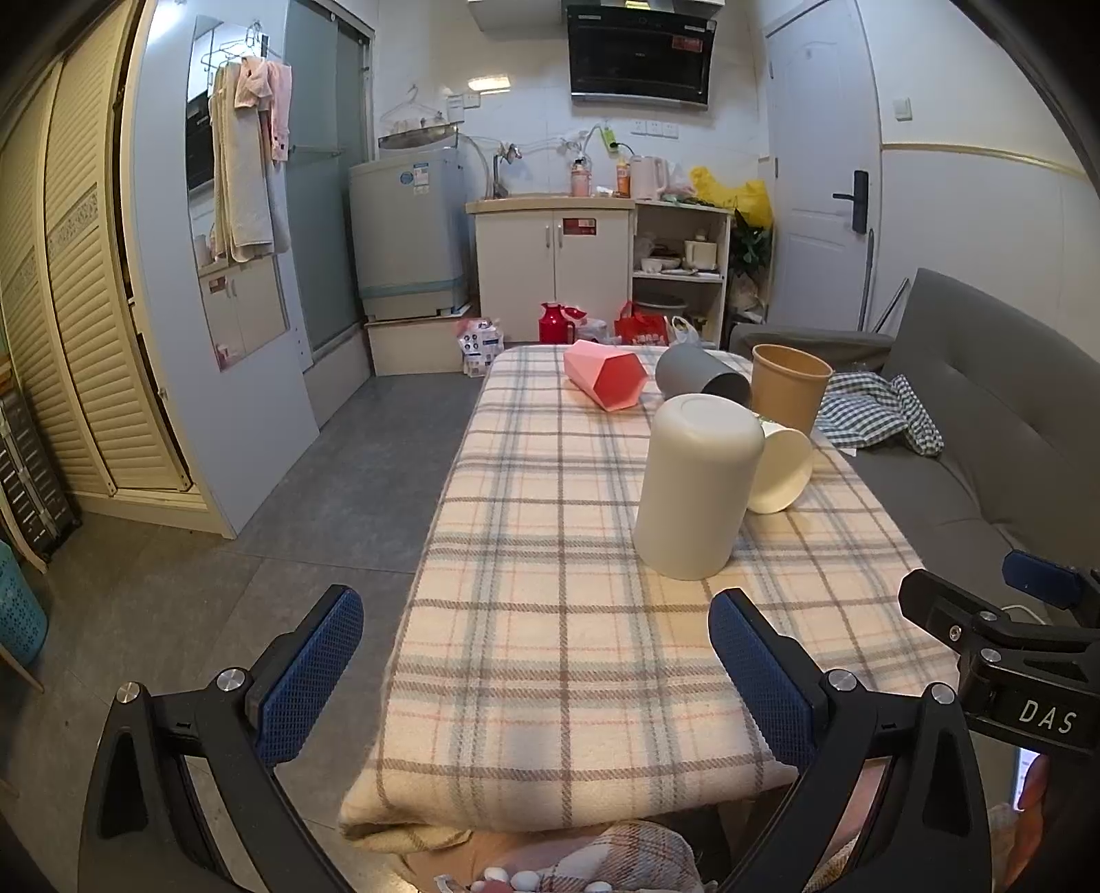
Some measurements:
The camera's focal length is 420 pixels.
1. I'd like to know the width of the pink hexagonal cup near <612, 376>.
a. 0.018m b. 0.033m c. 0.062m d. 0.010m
c
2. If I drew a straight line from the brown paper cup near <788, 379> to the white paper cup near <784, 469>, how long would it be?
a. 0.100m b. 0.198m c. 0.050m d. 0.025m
a
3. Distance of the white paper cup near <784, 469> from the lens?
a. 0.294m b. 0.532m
a
